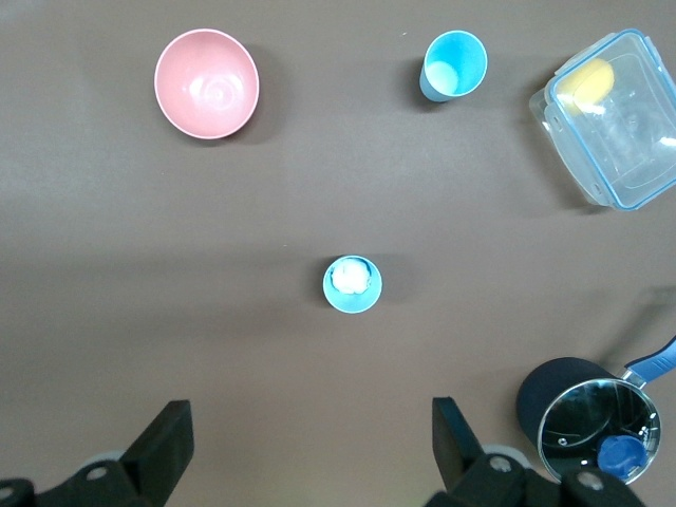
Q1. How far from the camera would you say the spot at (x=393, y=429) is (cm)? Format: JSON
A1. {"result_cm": 65.2}

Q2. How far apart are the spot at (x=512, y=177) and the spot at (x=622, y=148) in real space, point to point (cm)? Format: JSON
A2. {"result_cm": 13.7}

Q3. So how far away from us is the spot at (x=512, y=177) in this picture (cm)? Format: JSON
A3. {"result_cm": 59.1}

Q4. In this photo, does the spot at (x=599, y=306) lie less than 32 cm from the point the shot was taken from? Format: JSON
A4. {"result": false}

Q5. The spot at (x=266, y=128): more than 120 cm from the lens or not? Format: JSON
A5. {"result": false}

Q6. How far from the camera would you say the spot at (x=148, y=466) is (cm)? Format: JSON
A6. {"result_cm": 11.6}

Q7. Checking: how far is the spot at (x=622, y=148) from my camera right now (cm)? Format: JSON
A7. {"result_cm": 53.2}

